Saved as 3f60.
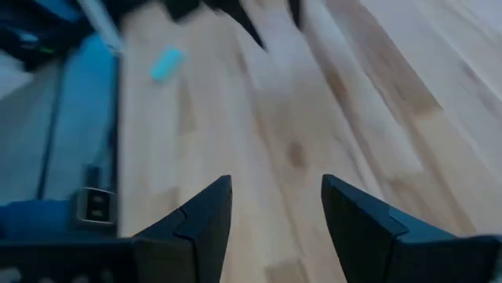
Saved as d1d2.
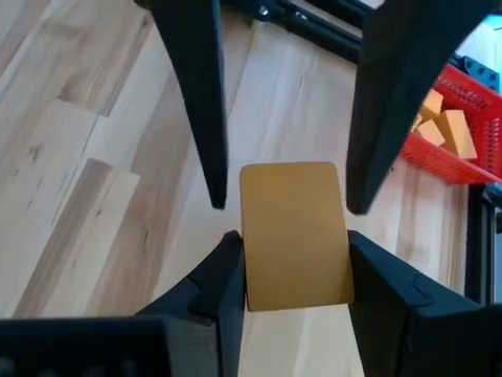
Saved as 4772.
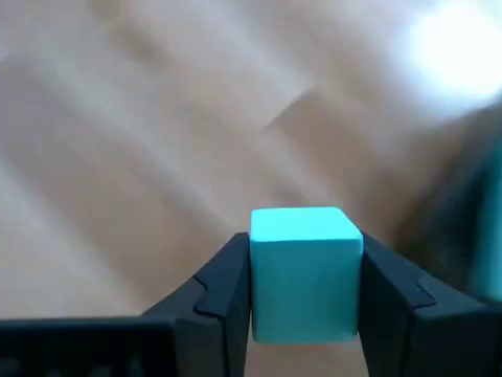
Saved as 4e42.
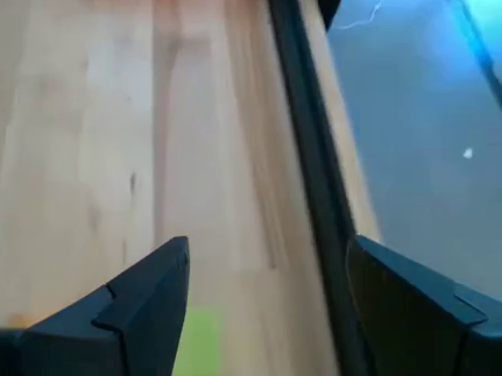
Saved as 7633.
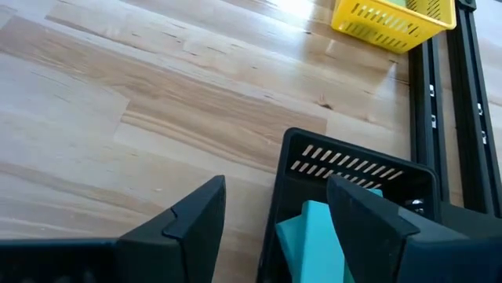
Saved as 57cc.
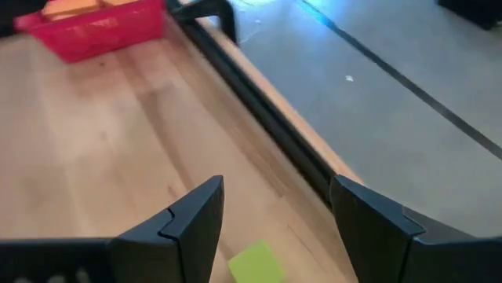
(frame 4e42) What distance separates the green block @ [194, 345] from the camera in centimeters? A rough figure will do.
17 cm
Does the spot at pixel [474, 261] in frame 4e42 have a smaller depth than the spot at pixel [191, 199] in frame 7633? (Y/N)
N
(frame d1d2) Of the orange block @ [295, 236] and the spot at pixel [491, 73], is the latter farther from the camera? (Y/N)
Y
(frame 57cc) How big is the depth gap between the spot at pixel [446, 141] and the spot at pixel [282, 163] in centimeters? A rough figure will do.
111 cm
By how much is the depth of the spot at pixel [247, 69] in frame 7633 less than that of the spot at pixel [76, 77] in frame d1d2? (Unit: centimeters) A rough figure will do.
6 cm
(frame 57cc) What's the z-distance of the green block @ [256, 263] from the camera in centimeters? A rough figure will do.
17 cm
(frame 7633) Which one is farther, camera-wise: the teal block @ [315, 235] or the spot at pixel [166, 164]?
the spot at pixel [166, 164]
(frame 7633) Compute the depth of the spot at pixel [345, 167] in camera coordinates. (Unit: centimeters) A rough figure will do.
19 cm
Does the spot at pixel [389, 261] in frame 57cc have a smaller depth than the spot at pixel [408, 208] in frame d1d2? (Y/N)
Y
